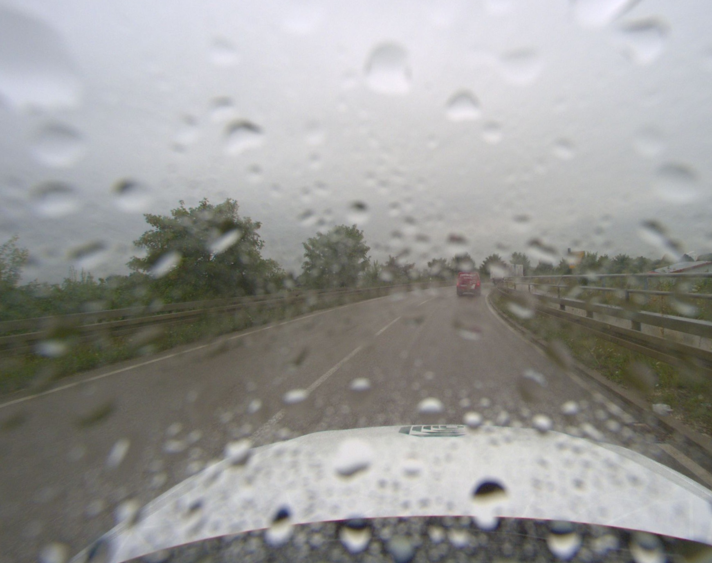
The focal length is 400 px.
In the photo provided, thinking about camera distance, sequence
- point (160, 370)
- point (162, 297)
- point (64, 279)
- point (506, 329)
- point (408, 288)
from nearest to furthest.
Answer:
1. point (160, 370)
2. point (506, 329)
3. point (64, 279)
4. point (162, 297)
5. point (408, 288)

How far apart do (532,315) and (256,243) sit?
13.6 metres

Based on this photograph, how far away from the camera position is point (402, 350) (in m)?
8.17

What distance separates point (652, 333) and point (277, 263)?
59.7ft

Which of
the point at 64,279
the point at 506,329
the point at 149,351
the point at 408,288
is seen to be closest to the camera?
the point at 149,351

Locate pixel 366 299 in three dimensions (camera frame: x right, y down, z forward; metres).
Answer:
(0.89, 1.14, 26.45)

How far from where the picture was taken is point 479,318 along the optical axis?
14.0 metres

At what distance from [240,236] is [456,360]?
15.1 m

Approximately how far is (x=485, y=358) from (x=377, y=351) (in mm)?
2258

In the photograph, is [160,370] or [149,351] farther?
[149,351]

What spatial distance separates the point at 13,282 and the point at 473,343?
11.0 m

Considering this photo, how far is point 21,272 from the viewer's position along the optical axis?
13241mm

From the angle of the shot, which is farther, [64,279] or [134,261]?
[134,261]

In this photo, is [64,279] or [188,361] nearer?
[188,361]

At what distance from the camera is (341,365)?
7.04 metres

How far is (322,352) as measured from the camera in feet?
26.7

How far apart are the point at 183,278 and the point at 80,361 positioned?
10638 millimetres

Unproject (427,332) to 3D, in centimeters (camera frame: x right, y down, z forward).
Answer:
(202, 138, 1080)

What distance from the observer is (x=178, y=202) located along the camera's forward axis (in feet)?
60.2

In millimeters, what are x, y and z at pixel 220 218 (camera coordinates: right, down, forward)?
(-5844, -2789, 19077)

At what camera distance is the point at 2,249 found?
41.6 ft

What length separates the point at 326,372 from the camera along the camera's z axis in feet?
21.9

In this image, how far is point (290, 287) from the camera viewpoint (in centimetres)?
2137
